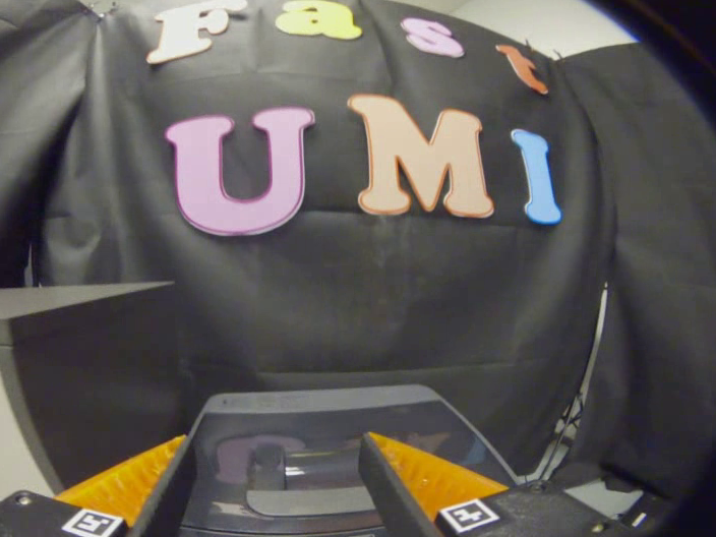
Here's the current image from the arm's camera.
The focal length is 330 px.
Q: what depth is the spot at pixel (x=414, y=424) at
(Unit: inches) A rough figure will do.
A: around 16 in
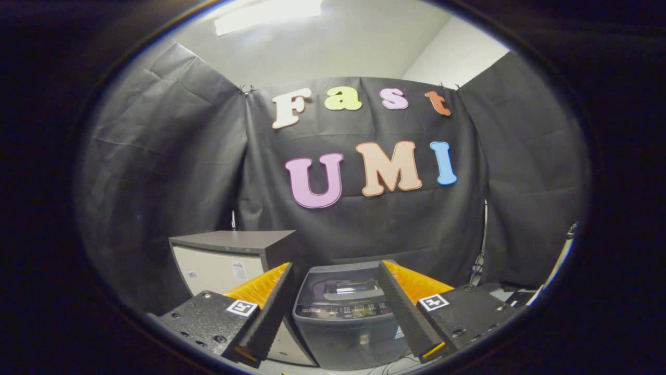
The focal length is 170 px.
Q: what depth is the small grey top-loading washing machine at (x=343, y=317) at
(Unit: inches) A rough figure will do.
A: around 12 in
